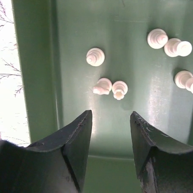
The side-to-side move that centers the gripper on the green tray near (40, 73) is 7 centimetres to the left.
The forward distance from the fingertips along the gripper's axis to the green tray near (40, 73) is 4 centimetres.
